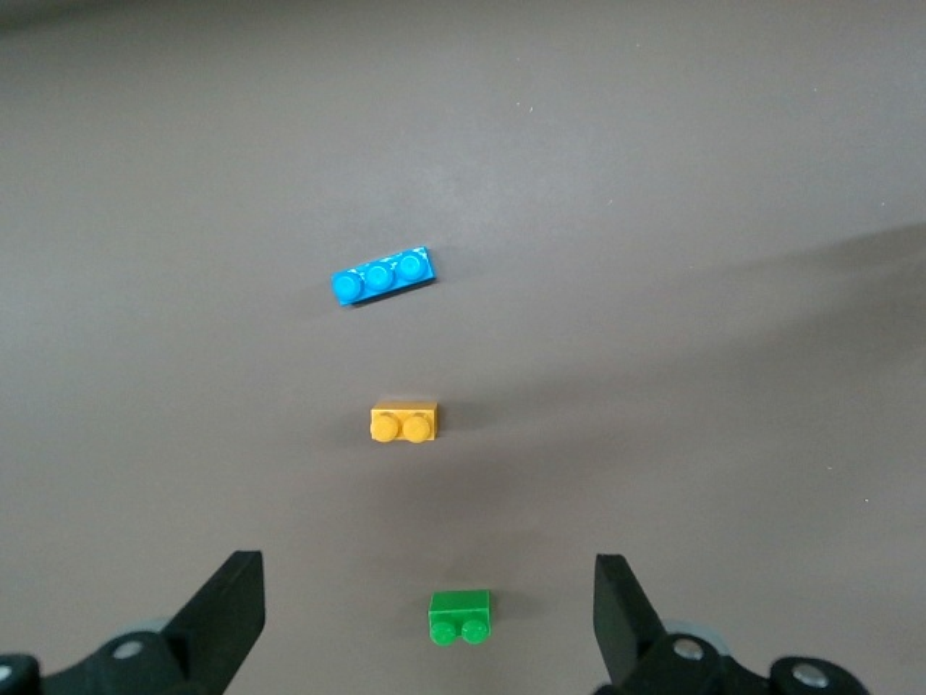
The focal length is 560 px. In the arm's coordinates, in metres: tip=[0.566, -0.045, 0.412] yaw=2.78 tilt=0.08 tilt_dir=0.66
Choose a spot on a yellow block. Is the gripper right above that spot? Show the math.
Yellow block: at (410, 420)
Where the gripper would land: (474, 350)
Offset right in the picture ≈ -0.062 m
Offset up in the picture ≈ -0.060 m
Picture right, in the arm's axes = (cos(yaw), sin(yaw)) = (cos(2.78), sin(2.78)) = (-0.935, 0.354)
Picture up, in the arm's axes = (-sin(yaw), cos(yaw)) = (-0.354, -0.935)
Move = offset right · picture right + offset up · picture up = -0.062 · (-0.935, 0.354) + (-0.060) · (-0.354, -0.935) = (0.079, 0.034) m
Target = tip + move = (0.566, -0.045) + (0.079, 0.034) = (0.645, -0.011) m
Length of the move = √(0.079² + 0.034²) = 0.086 m
Lined up (within 0.02 m)? 0.086 ≥ 0.02, so no
